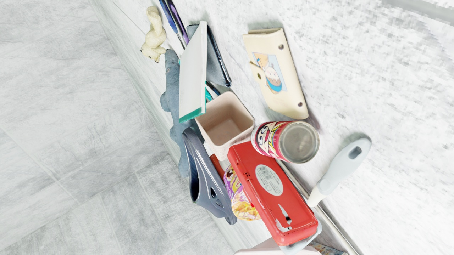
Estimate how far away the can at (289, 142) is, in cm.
45.6
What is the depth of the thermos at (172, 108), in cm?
96.9
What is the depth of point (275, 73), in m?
0.404
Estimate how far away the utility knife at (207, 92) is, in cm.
80.2
